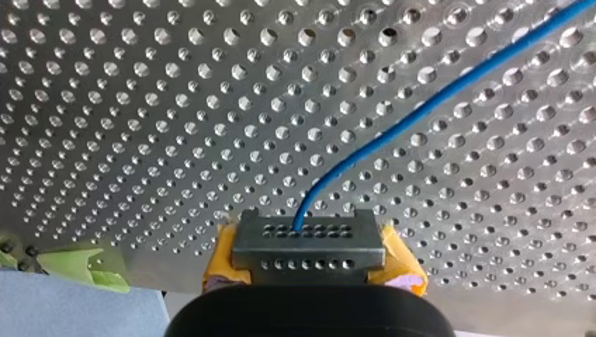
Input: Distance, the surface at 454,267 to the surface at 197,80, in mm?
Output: 219 mm
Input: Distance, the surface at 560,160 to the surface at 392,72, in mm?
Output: 105 mm
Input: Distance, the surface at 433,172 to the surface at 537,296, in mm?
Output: 141 mm
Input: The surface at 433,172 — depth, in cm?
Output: 25.5 cm
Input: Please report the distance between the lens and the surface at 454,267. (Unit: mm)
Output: 308 mm
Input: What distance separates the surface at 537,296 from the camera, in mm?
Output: 311 mm
